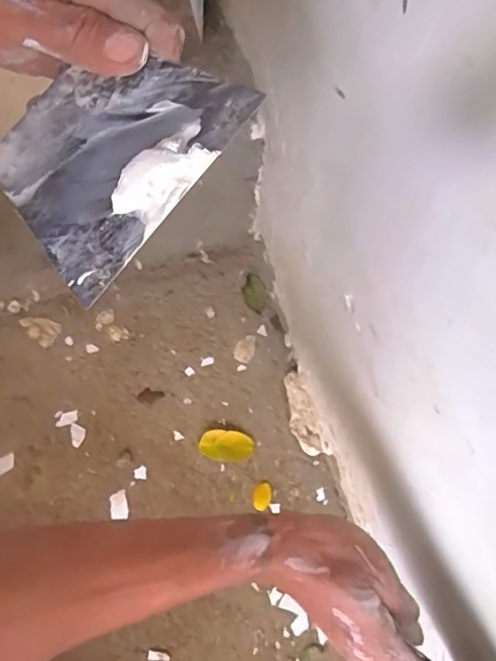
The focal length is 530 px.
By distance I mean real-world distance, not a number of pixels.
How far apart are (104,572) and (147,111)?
243 millimetres

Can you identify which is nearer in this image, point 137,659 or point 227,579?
point 227,579

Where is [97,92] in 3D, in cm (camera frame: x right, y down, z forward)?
(-6.4, -10.1, 21.8)

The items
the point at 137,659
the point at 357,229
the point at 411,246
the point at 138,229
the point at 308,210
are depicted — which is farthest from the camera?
the point at 137,659

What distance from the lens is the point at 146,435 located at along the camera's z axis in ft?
1.937

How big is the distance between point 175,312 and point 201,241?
0.309 feet

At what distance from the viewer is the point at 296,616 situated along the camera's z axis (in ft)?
1.711

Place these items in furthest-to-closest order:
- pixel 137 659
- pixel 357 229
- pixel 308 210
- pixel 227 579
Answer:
pixel 137 659, pixel 308 210, pixel 357 229, pixel 227 579

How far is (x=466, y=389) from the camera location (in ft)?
0.936

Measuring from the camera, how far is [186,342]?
24.84 inches

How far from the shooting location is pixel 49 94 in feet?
0.743

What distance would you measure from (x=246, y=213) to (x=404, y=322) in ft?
1.129

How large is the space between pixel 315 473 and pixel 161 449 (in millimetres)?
165

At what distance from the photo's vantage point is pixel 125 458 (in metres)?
0.577

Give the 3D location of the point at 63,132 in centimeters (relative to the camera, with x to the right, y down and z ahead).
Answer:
(-7.8, -8.4, 21.8)

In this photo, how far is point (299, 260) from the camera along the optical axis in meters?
0.512

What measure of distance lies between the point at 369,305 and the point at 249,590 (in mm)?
315

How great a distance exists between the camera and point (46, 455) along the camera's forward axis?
57.8 centimetres

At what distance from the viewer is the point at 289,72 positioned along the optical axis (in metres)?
0.410

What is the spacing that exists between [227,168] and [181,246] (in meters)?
0.124

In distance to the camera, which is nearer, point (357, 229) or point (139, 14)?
point (139, 14)

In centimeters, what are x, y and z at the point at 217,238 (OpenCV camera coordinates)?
(-3.8, -11.6, 66.0)
